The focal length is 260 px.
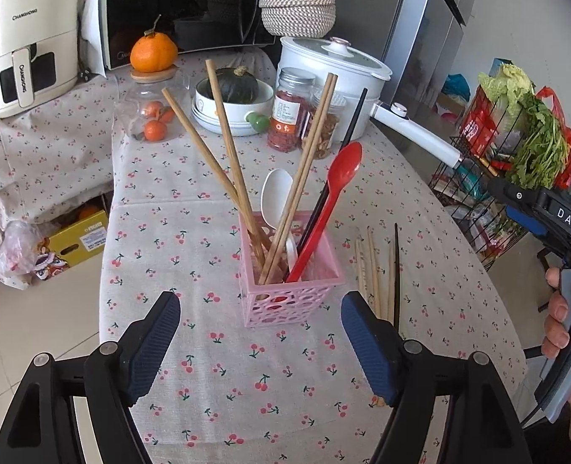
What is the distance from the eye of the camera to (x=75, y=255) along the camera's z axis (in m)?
0.50

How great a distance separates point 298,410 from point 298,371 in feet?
0.14

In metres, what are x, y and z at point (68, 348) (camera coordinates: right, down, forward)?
(-0.505, 0.284, 0.401)

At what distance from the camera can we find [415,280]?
341 mm

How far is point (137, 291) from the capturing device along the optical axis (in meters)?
0.25

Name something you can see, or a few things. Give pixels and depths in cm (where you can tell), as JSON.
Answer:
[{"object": "squash", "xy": [234, 99], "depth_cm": 41.3}, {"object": "cherry-print tablecloth", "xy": [194, 238], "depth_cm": 30.7}, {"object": "pink perforated utensil holder", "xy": [291, 295]}, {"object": "red spoon", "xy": [337, 191], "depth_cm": 21.8}, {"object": "white spoon", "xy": [276, 196], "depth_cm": 21.1}, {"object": "air fryer", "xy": [30, 45]}]

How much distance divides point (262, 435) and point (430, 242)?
1.253ft

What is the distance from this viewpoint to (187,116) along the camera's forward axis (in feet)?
1.49

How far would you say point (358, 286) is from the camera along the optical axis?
12.49 inches

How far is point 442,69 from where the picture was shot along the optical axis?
0.90 metres

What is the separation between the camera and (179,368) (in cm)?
21.1

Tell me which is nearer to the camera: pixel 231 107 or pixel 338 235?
pixel 338 235

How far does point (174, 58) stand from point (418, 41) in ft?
2.11

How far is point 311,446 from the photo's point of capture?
18.5 cm

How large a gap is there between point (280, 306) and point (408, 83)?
31.40 inches

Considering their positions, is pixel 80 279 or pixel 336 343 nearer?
pixel 336 343

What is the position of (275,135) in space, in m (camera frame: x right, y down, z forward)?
(-0.016, -0.170, 0.436)

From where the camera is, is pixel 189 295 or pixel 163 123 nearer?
pixel 189 295
